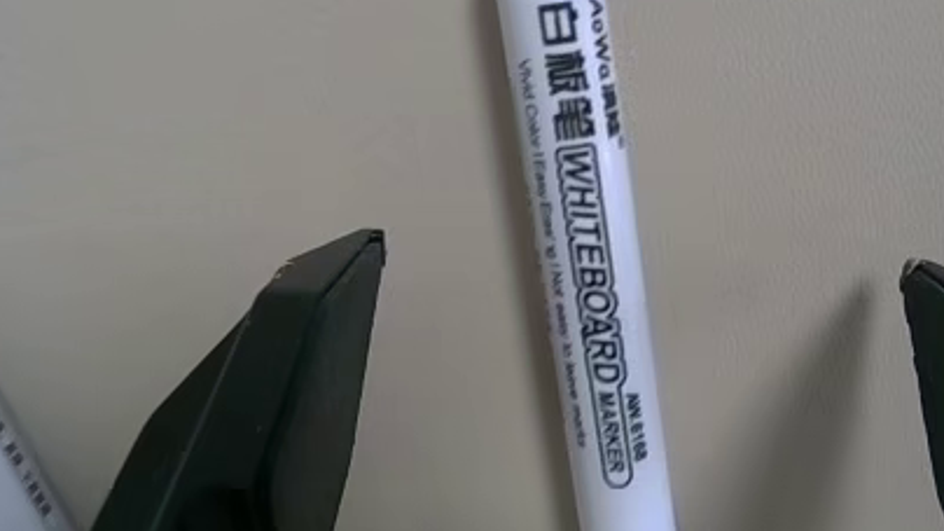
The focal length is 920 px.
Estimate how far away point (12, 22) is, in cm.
12.6
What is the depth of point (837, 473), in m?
0.152
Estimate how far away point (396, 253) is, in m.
0.138
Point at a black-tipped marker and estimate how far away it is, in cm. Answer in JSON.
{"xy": [582, 347], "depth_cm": 13.2}
